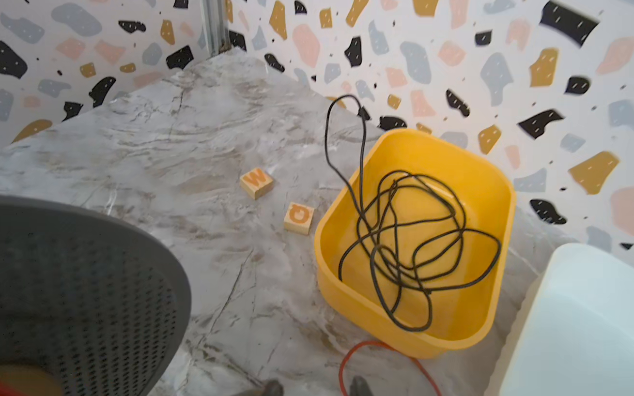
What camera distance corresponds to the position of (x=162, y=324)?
0.15 meters

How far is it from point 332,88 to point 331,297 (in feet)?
1.22

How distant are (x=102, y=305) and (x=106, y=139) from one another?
1.272 ft

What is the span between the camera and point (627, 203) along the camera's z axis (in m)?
0.39

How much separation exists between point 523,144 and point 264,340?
0.39m

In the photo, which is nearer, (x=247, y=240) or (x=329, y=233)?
(x=329, y=233)

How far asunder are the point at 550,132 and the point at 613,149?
6.4 cm

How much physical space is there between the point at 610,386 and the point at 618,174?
0.22m

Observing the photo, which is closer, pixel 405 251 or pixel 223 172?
pixel 405 251

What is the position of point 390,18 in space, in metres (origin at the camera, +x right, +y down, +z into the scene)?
(0.099, -0.226, 0.449)

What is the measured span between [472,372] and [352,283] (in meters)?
0.13

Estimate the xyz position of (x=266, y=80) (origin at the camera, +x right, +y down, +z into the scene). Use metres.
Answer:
(-0.088, -0.189, 0.570)

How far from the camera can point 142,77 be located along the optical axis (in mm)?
580

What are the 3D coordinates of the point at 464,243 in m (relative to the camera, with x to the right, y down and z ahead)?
(0.174, 0.051, 0.387)

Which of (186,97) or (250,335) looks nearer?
(250,335)

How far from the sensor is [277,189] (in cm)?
41.3

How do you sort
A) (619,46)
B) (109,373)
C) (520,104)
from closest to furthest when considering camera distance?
1. (109,373)
2. (619,46)
3. (520,104)

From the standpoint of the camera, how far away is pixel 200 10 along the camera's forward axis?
0.61 m

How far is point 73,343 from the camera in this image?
0.11 meters

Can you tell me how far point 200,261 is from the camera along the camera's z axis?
1.100 ft

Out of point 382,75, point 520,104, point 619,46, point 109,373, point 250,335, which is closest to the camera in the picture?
point 109,373

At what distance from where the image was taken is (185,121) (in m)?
0.47

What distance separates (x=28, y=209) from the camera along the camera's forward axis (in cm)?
8.1
